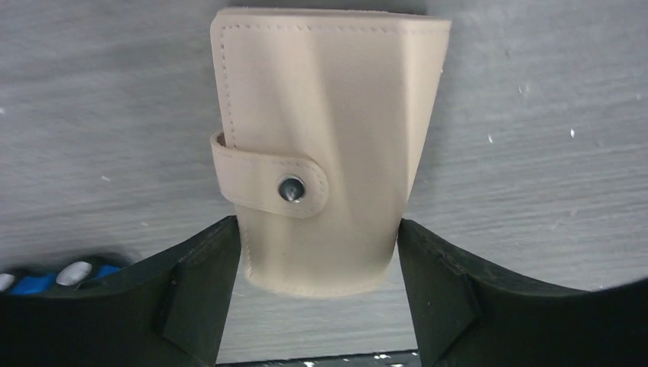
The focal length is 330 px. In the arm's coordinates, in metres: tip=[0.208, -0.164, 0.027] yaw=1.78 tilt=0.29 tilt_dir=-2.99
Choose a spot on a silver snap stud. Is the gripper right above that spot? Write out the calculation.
Silver snap stud: at (291, 186)
Going straight down, the gripper lands at: (316, 225)
Error right in the image ≈ -0.009 m
Error up in the image ≈ 0.031 m
Image right, in the arm's axes = (cos(yaw), sin(yaw)) = (cos(1.78), sin(1.78)) = (-0.208, 0.978)
Image up, in the arm's axes = (-sin(yaw), cos(yaw)) = (-0.978, -0.208)
Move = error right · image right + error up · image up = -0.009 · (-0.208, 0.978) + 0.031 · (-0.978, -0.208) = (-0.028, -0.015) m
Goal = tip + move = (0.208, -0.164) + (-0.028, -0.015) = (0.180, -0.179) m
Length of the move = √((-0.028)² + (-0.015)²) = 0.032 m
Lined up (within 0.02 m)? 0.032 ≥ 0.02, so no
